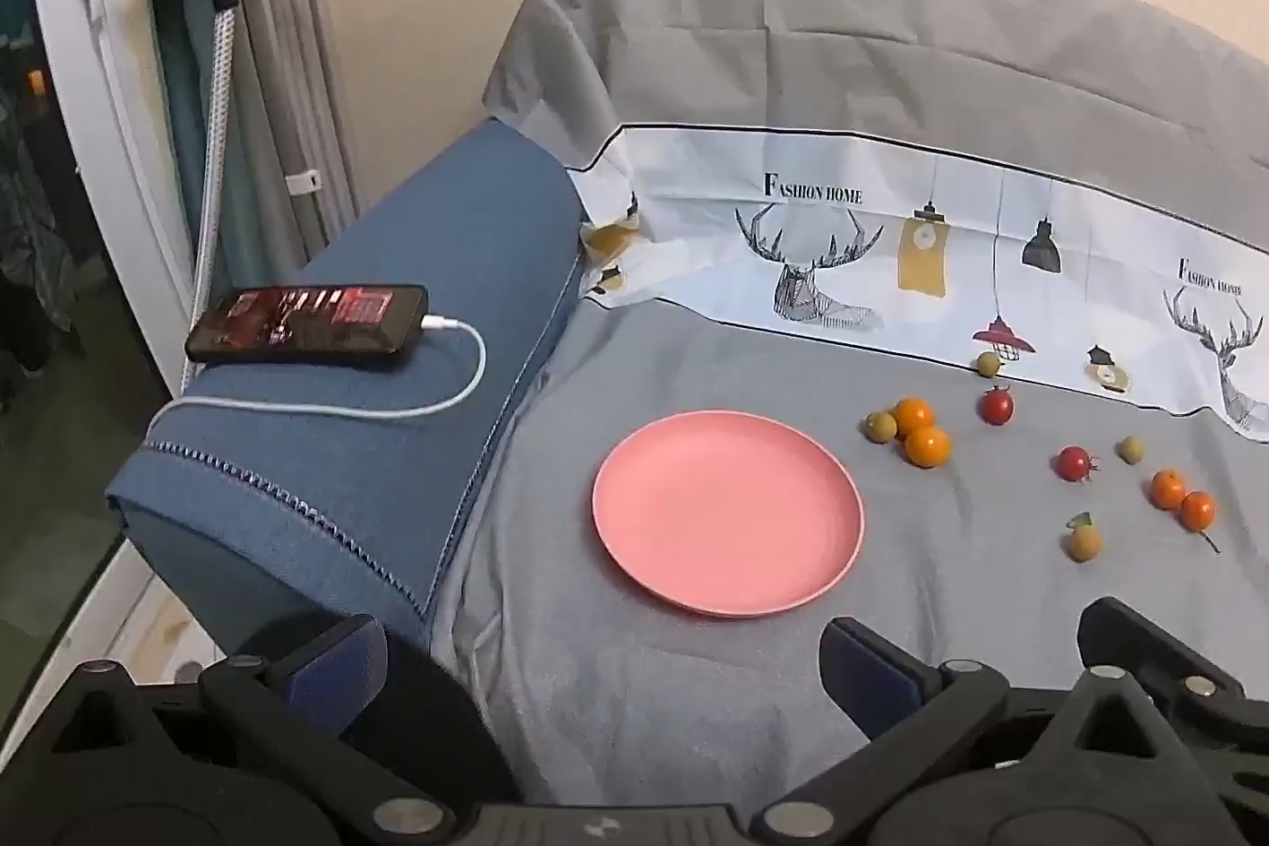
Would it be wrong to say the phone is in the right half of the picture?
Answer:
yes
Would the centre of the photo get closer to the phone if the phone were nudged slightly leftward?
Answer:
no
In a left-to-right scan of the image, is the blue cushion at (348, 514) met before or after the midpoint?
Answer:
before
